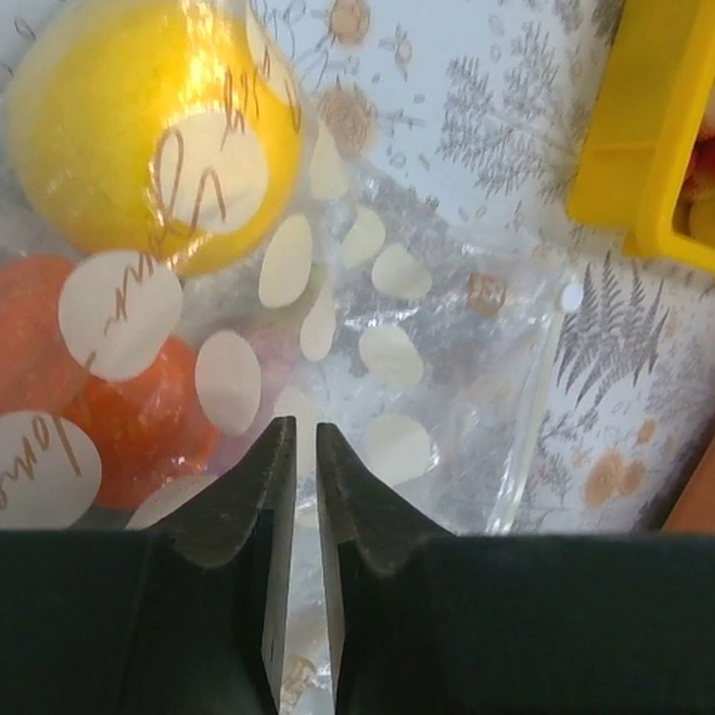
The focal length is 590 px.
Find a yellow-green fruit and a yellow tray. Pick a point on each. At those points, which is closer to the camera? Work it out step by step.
Yellow-green fruit: pixel (158, 130), depth ≈ 13.1 cm
Yellow tray: pixel (671, 40), depth ≈ 27.6 cm
Compare the depths: 13.1 < 27.6
Closer to the camera: yellow-green fruit
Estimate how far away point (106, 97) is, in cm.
12.8
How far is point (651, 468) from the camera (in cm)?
46.4
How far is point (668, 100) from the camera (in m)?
0.272
